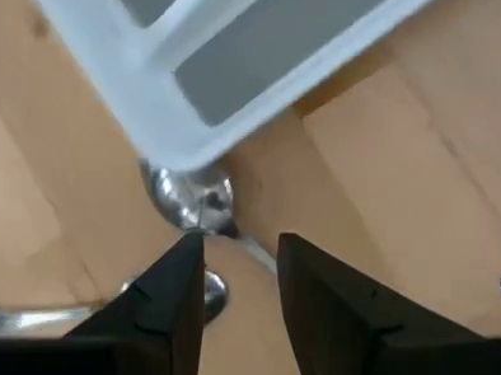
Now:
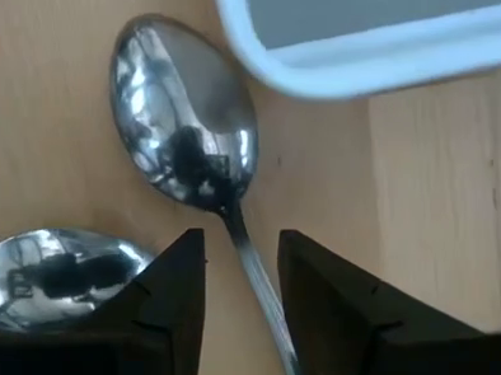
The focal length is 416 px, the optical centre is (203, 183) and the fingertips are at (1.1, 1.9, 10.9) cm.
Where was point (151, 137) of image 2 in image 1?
[182, 207]
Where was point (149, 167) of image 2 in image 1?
[189, 226]
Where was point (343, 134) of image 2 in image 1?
[298, 151]
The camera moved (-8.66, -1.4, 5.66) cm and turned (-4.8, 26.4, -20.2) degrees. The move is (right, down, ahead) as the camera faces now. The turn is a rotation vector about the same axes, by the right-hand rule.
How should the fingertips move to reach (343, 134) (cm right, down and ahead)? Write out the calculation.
In image 1: (298, 151)
Lens distortion: small
With the camera's turn undone = (298, 151) rotated by (4.8, -26.4, 20.2) degrees = (118, 117)
Parallax in x = 118 - 343 = -225 px
Pixels from centre = 118 - 203 = -85 px
Depth = (focal length · move right - pixels from centre · move ahead) / parallax = (416 · (-8.66) - (-85) · 5.66) / (-225) = (-3602.56 - (-481.1)) / (-225) = -3121.46 / (-225) = 13.9 cm
Right of the camera = (x - centre x) · depth / focal length = (343 - 203) · 13.9 / 416 = 4.7 cm
Down from the camera = (y - centre y) · depth / focal length = (134 - 183) · 13.9 / 416 = -1.6 cm
Offset = (right, down, depth) - fingertips = (4.7, -1.6, 13.9) - (1.1, 1.9, 10.9) = (3.6, -3.5, 3.0) cm
Is that point where the fingertips would close? no
